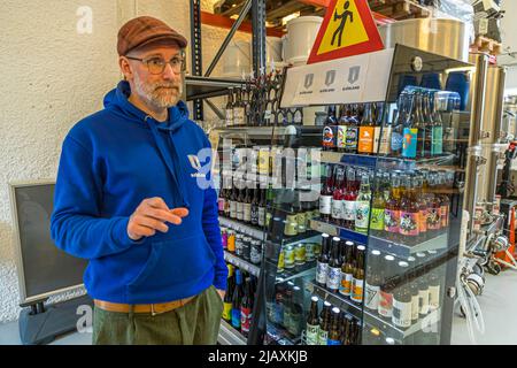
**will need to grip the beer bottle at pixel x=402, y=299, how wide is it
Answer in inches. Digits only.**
2.4

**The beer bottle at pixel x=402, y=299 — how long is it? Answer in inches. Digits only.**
9.3

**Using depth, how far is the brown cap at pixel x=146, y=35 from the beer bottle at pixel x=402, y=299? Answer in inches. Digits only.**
48.2

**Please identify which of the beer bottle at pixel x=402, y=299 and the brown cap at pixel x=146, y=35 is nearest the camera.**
brown cap

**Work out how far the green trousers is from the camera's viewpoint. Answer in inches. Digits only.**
46.7

